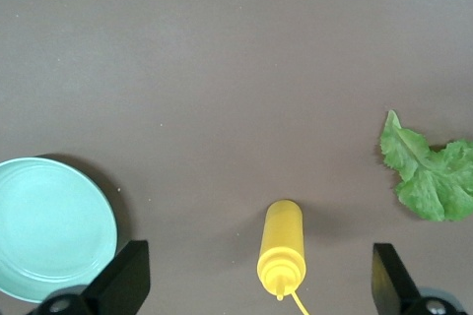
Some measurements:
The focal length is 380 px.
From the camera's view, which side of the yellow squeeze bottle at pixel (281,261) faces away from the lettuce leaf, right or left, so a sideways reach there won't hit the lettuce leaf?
left
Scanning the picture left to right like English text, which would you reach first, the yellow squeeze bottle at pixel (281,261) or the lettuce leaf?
the yellow squeeze bottle
